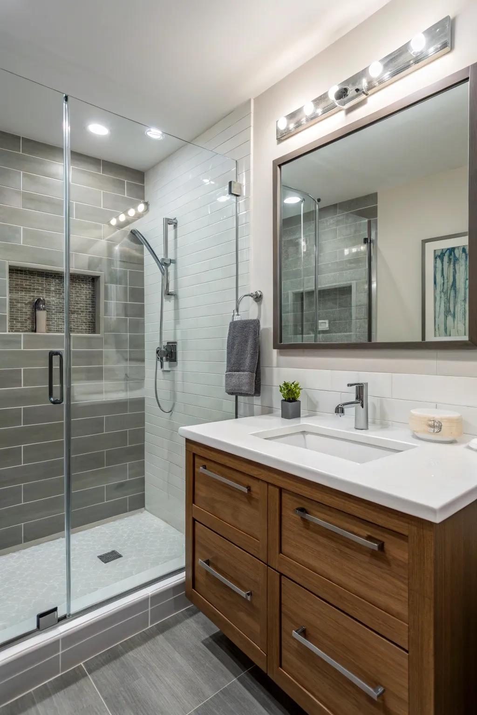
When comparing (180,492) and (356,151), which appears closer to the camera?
(356,151)

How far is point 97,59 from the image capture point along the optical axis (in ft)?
6.21

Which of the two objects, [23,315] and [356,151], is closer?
[356,151]

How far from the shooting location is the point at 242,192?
2250 mm

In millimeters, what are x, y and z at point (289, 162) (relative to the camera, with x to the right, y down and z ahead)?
(252, -973, 1958)

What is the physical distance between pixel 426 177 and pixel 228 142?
1328 millimetres

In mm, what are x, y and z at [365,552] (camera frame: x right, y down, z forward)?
(308, 475, 956)

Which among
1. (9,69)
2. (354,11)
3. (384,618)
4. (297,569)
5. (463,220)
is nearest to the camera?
(384,618)

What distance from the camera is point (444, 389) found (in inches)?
55.2

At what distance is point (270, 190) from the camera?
6.83 ft

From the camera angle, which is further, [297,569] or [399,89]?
[399,89]

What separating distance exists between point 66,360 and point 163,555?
1.11 meters

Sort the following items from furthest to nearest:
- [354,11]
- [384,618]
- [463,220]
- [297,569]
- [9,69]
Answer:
[9,69], [354,11], [463,220], [297,569], [384,618]

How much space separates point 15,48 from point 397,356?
220 cm

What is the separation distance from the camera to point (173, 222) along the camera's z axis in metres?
2.27

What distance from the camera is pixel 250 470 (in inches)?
51.4

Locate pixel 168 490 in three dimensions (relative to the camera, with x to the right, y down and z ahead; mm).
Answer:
(-397, 759, 2244)

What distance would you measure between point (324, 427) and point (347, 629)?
718mm

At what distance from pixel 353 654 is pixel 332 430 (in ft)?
2.38

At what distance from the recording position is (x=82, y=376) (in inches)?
73.3

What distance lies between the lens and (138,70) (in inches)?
77.5

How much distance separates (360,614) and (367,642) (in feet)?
0.20

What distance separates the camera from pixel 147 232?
84.7 inches
